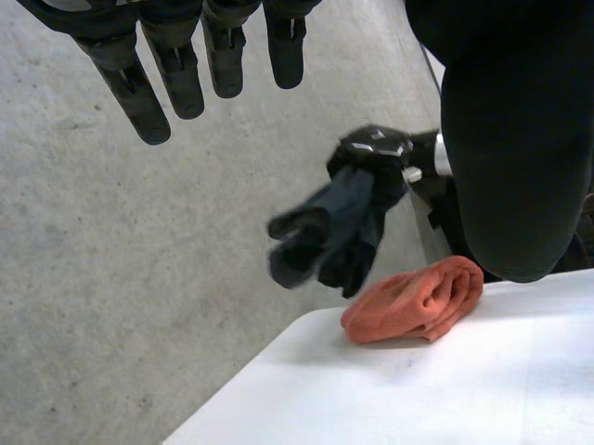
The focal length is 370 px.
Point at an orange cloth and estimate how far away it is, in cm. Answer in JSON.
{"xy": [413, 300], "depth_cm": 53.3}
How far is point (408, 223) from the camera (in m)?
1.604
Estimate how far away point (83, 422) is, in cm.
54.3
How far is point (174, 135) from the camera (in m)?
0.800
